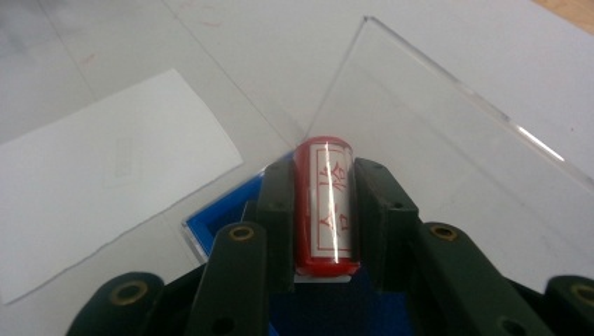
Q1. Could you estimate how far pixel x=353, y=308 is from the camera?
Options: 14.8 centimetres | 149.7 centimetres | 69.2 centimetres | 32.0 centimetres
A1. 14.8 centimetres

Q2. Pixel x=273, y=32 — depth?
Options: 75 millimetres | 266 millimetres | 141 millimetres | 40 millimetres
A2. 266 millimetres

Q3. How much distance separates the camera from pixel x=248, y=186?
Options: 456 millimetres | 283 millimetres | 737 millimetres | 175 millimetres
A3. 175 millimetres

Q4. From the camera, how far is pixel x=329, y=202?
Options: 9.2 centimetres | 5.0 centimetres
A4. 9.2 centimetres

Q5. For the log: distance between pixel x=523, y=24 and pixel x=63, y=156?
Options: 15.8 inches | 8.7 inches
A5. 15.8 inches

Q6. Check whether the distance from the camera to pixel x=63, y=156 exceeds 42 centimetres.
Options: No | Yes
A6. No

